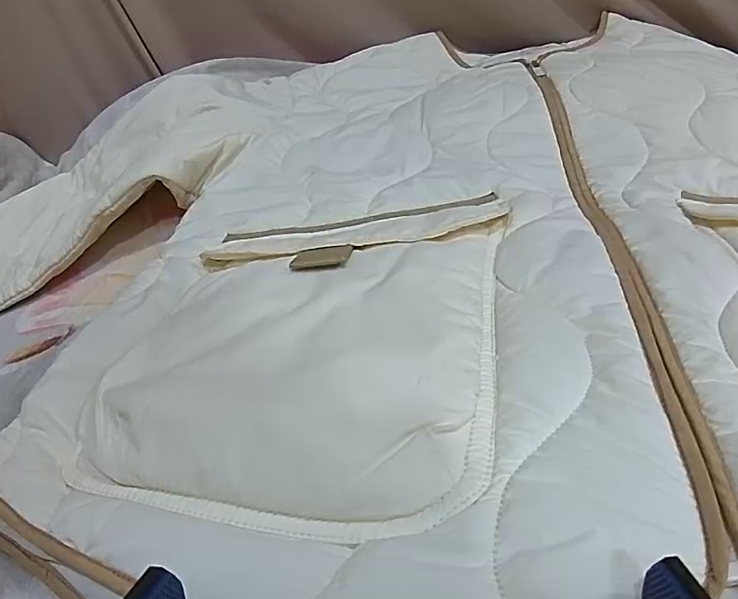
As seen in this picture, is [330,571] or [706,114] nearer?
[330,571]

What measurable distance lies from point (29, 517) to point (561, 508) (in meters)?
0.168

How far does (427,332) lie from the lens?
0.199m

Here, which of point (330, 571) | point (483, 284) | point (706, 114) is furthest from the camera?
point (706, 114)

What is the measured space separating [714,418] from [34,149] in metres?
0.780

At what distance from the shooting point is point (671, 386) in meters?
0.161

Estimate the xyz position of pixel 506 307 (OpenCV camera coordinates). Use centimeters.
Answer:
(5.1, 0.2, 21.1)

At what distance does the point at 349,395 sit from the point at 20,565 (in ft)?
0.448

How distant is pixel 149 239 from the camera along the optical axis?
0.390 meters

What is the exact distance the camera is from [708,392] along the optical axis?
15.6 cm

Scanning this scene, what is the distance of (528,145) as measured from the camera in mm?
353

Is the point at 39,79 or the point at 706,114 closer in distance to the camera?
the point at 706,114

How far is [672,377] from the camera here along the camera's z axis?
165 millimetres

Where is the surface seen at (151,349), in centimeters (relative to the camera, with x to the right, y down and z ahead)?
(-9.1, 1.8, 22.8)

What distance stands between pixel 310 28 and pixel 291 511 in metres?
0.541

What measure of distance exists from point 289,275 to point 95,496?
127 mm

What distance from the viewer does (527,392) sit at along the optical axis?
170 mm

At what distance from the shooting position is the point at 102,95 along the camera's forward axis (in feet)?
2.021

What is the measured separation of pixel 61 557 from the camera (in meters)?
0.146

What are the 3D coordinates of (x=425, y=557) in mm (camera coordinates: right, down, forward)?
(13, 61, 127)

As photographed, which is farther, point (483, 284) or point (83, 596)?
point (483, 284)

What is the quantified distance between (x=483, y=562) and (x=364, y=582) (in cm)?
2.9

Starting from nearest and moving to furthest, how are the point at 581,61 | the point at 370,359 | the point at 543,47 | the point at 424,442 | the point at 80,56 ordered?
1. the point at 424,442
2. the point at 370,359
3. the point at 581,61
4. the point at 543,47
5. the point at 80,56
